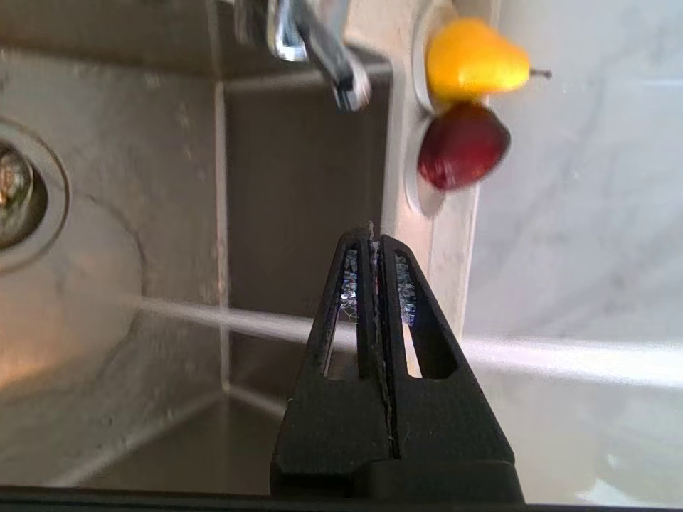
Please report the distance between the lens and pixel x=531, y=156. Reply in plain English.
The depth of pixel x=531, y=156 is 48.0 cm.

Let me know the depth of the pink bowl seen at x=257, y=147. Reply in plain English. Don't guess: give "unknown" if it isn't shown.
unknown

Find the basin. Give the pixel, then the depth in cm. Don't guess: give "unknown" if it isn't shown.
x=296, y=163, 47.1 cm

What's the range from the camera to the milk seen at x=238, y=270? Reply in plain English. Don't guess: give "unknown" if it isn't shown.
unknown

